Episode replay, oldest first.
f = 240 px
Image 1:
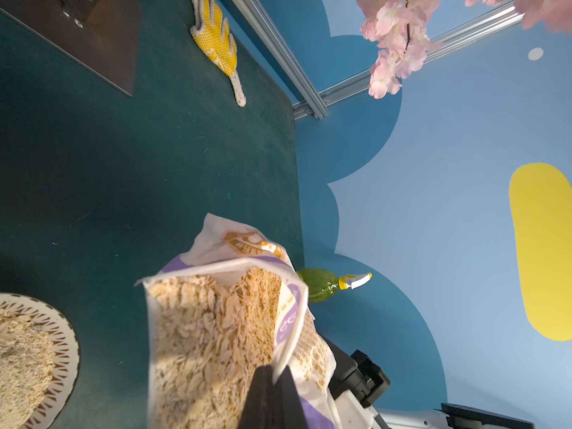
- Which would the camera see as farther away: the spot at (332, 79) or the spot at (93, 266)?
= spot at (332, 79)
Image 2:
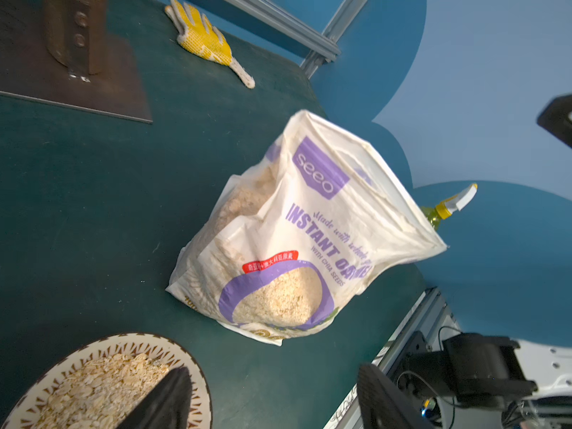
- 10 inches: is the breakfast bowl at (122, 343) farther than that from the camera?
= No.
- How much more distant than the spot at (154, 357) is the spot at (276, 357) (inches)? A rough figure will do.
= 4
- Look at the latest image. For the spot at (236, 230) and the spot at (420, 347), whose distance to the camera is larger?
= spot at (420, 347)
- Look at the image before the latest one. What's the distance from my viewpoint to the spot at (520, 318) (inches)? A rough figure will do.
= 22
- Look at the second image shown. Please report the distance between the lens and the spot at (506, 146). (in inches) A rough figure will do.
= 21
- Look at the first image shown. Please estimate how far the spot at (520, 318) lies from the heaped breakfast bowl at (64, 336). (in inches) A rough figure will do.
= 32
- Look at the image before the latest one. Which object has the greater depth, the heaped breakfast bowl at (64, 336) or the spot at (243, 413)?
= heaped breakfast bowl at (64, 336)
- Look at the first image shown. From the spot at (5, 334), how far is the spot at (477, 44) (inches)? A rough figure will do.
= 37
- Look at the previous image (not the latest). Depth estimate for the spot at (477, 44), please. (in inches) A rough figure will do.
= 25
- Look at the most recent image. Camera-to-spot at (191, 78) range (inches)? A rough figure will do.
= 16
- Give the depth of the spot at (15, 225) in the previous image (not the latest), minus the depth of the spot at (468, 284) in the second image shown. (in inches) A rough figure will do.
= -16
